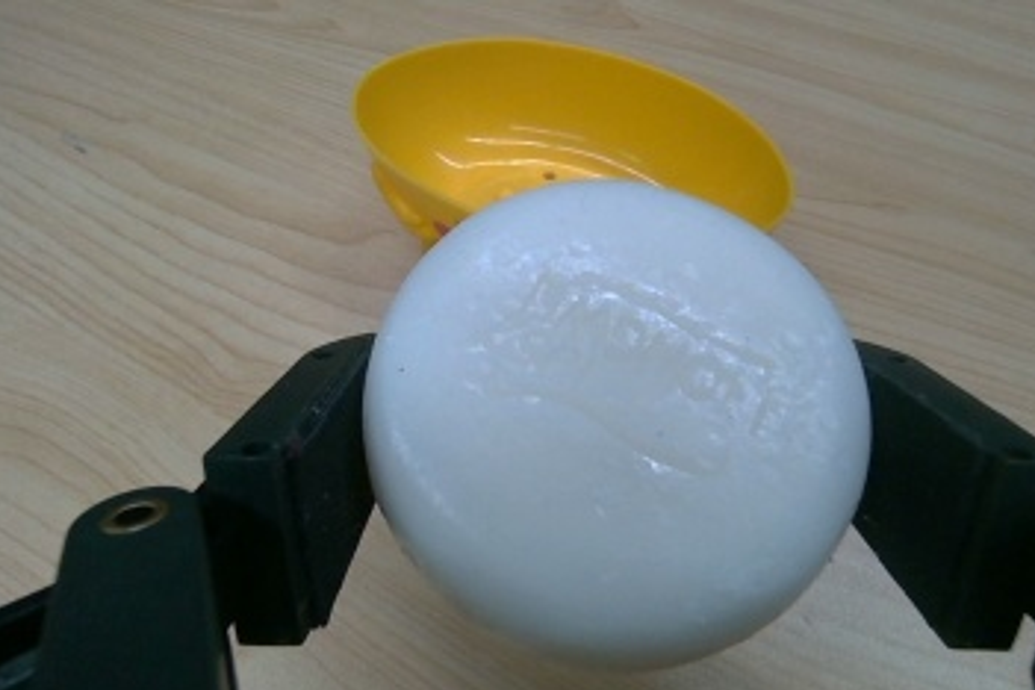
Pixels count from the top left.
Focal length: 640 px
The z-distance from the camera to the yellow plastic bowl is 0.210 meters.
